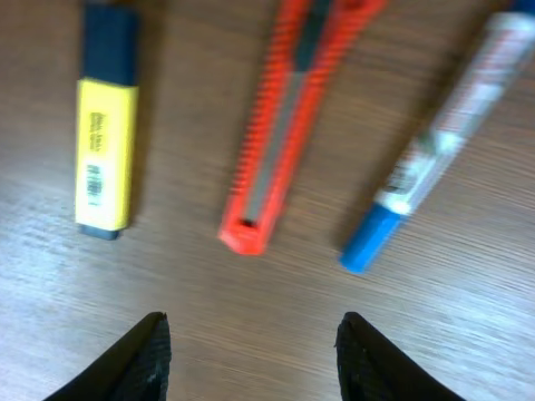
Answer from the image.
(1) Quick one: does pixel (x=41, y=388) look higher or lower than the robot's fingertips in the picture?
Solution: In the picture, pixel (x=41, y=388) appears lower than the robot's fingertips.
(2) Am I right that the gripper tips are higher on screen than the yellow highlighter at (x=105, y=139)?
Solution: No.
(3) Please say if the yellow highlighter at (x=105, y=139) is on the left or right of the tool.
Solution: Left, no doubt.
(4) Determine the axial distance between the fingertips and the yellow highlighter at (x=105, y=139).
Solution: Close to 0.098 metres.
